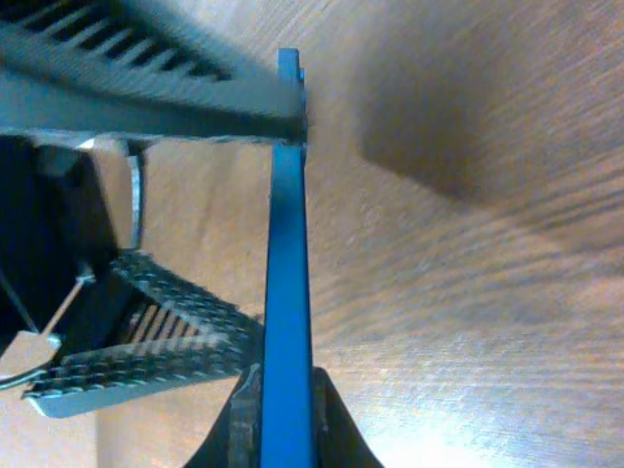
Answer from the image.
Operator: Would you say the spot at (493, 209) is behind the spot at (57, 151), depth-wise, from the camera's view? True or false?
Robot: True
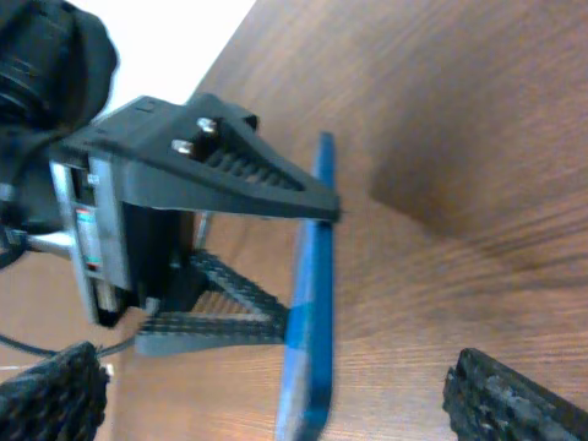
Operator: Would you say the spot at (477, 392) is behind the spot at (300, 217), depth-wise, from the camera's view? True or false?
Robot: False
